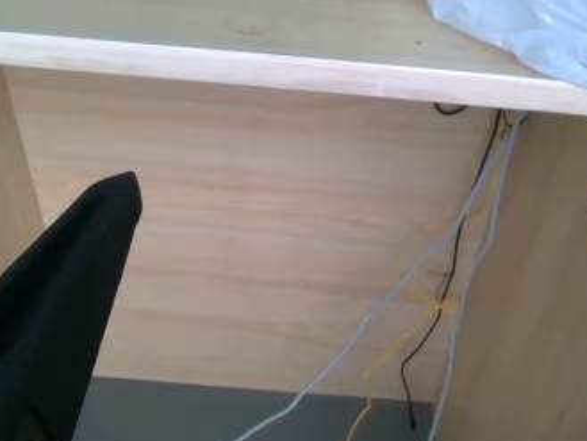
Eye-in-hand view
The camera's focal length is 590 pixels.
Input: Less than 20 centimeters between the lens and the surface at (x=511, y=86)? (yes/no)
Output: No.
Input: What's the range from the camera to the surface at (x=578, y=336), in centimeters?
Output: The camera is 55.8 centimeters from the surface at (x=578, y=336).
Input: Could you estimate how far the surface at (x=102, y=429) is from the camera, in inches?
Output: Depth: 42.1 inches.
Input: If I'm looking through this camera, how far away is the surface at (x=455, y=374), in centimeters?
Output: That's 94.1 centimeters.
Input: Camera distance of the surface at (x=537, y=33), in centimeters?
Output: The surface at (x=537, y=33) sits about 29.2 centimeters away.
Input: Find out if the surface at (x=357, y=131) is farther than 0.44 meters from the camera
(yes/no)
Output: Yes.
